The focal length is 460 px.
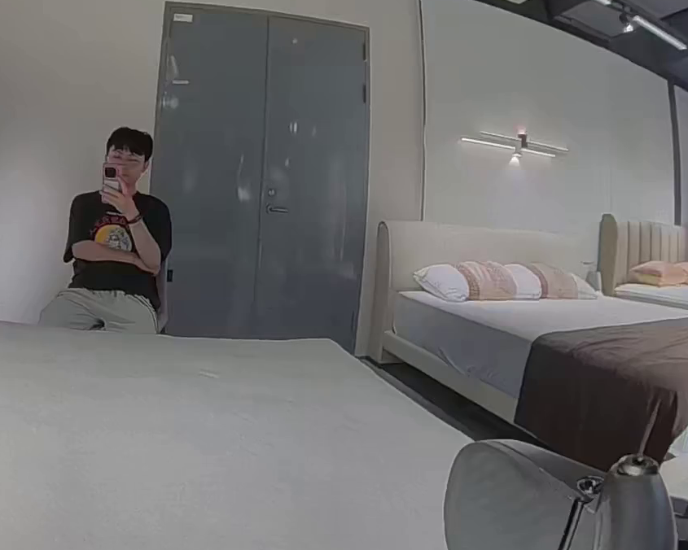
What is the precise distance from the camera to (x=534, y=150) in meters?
3.647

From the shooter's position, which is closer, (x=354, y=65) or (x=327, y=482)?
(x=327, y=482)

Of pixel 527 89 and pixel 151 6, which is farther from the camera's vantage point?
pixel 527 89

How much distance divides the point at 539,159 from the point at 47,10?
12.762ft

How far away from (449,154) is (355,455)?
2.976m

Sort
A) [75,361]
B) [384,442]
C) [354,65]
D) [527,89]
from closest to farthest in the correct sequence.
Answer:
[384,442]
[75,361]
[354,65]
[527,89]

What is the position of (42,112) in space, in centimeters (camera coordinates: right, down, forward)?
(-181.3, -100.2, 229.0)

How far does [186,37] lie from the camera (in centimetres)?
259.0

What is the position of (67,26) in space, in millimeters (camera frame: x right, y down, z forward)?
(-1685, -1608, 2284)

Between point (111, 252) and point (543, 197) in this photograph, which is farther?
point (543, 197)

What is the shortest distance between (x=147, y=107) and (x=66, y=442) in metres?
2.510

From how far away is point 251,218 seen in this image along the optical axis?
9.424 feet

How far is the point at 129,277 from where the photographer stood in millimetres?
1631

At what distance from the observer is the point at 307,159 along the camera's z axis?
2.971 meters

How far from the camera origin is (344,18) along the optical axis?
297.6 cm

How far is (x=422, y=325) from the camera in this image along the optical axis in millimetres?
2667

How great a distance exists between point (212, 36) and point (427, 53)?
5.243ft

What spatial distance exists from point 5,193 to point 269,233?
5.625 feet

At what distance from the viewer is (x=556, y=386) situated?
1.634 metres

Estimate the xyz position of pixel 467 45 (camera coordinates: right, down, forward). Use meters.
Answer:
(1.071, -1.729, 3.346)

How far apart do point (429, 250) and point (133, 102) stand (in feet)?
7.017

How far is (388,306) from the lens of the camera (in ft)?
10.002

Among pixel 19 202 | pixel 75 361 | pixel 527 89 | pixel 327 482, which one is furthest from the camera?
pixel 527 89
